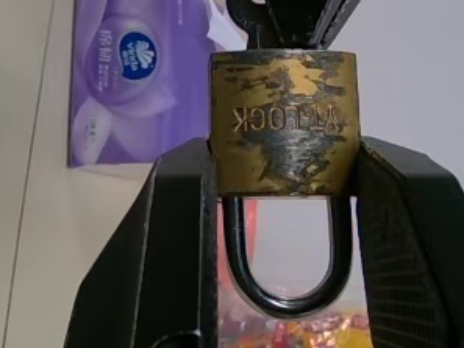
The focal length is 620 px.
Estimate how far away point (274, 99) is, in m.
0.099
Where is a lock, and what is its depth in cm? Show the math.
Location: (285, 105)
Endpoints: (211, 122), (358, 122)
Apparent size = 358 - 211 = 147 px
Physical size ≈ 2.4 cm
Distance = focal length × physical size / apparent size = 620 × 2.4 / 147 = 10.1 cm
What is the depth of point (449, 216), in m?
0.071
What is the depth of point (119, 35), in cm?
34.0
